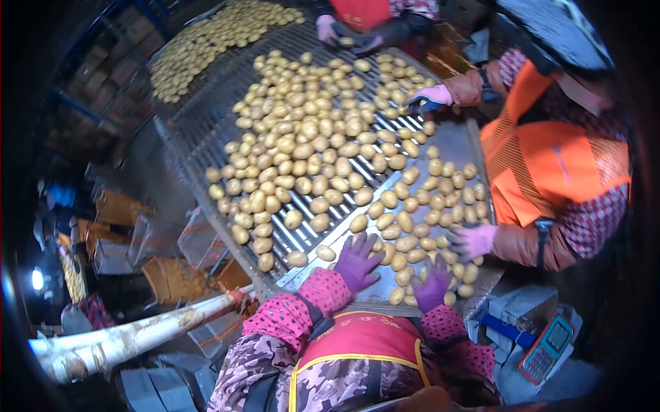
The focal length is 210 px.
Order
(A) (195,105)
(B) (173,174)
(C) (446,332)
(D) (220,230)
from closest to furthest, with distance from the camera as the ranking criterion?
1. (C) (446,332)
2. (D) (220,230)
3. (A) (195,105)
4. (B) (173,174)

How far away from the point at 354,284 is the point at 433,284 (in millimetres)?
217

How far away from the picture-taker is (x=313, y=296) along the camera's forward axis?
431 millimetres

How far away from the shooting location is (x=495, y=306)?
790 mm

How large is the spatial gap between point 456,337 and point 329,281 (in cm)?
34.0

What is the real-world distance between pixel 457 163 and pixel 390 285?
0.459 metres

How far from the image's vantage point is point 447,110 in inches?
24.72

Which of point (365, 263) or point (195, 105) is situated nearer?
point (365, 263)

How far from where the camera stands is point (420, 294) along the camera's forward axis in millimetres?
486

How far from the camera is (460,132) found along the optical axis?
62.1 centimetres

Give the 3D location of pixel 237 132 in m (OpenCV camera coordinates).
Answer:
(-0.351, -0.307, 0.760)

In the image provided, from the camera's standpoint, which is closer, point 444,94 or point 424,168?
point 444,94

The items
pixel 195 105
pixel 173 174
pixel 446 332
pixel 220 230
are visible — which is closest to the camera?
pixel 446 332

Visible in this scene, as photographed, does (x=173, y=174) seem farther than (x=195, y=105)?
Yes

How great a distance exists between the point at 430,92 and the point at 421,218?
1.316ft

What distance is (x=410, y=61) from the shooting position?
63.8cm

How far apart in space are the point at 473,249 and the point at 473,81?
49.2 cm

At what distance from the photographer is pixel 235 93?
0.774 meters

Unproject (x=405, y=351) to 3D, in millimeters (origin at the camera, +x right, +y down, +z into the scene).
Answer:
(123, 217, 251)

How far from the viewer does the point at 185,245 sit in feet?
2.772

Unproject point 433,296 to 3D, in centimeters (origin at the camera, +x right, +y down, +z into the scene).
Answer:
(28.3, 23.1, 46.7)

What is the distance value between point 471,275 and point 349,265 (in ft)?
1.327

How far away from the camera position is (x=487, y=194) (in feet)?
1.818
